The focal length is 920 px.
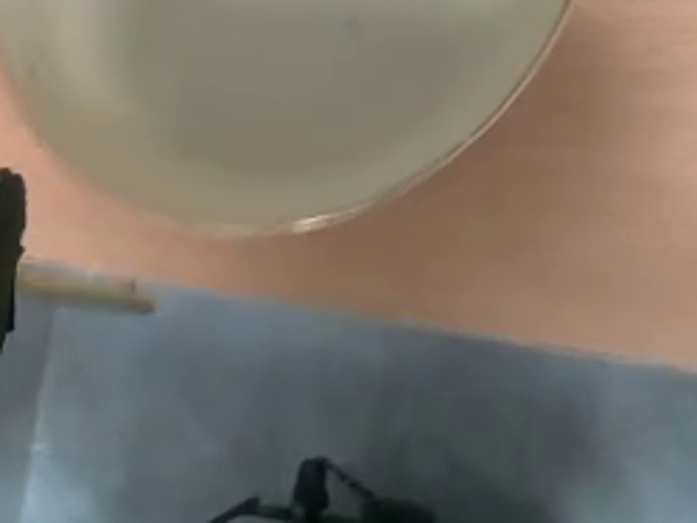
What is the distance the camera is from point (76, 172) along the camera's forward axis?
217 mm

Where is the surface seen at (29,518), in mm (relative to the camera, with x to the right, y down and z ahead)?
(-382, 310, 1096)

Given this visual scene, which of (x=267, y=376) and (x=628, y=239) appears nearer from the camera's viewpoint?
(x=628, y=239)

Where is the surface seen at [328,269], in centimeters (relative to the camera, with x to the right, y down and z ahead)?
(-0.5, 0.2, 22.1)

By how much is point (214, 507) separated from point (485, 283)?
0.865m

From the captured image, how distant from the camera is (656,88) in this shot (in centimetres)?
21.2

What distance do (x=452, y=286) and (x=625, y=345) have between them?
4.0 centimetres

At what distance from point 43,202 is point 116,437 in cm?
85.7

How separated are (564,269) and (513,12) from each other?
0.061 m

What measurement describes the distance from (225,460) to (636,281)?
85.7cm

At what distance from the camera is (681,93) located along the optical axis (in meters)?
0.210

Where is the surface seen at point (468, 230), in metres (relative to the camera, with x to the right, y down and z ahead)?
(0.028, -0.007, 0.216)

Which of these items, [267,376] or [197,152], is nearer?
[197,152]

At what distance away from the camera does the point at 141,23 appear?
240 millimetres

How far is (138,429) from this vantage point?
1.042 m

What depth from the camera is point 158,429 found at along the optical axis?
103.5cm

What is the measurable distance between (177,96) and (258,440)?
2.613 ft

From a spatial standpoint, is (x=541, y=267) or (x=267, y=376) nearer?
(x=541, y=267)

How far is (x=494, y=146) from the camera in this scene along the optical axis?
0.715 ft

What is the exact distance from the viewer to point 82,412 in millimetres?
1061

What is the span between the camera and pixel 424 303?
214 mm
